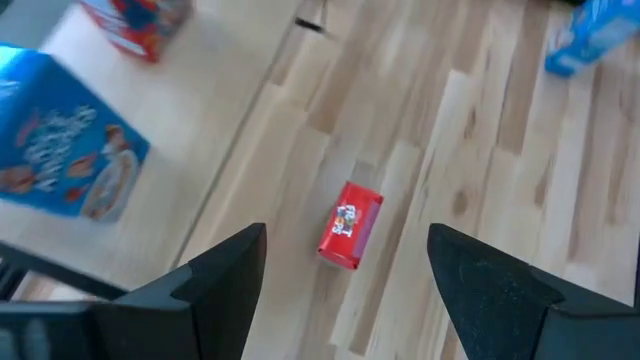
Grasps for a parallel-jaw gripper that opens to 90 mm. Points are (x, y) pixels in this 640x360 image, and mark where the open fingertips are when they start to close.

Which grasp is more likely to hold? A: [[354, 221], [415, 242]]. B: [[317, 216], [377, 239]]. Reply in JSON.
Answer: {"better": "B", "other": "finger_hits_object"}

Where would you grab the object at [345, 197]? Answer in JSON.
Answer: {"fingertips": [[319, 215], [375, 240]]}

